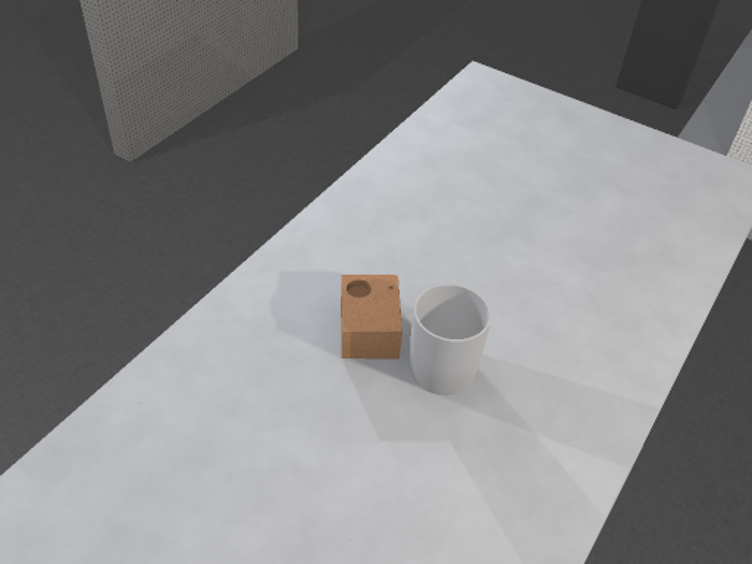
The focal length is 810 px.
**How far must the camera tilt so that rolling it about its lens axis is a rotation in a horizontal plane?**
~44°

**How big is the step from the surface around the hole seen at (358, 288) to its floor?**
~1.1 centimeters

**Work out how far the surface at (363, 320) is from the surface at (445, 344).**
~11.3 centimeters

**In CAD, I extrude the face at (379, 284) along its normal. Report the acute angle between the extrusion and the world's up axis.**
~1°

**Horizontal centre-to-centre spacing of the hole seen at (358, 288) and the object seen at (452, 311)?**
~12.2 centimeters

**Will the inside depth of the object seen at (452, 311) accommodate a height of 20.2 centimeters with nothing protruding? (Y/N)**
N

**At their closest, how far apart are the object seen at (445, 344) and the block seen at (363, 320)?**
~1.0 centimeters

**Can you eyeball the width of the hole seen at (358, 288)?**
~2.8 centimeters

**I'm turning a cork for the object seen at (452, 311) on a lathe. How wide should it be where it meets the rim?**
~7.5 centimeters

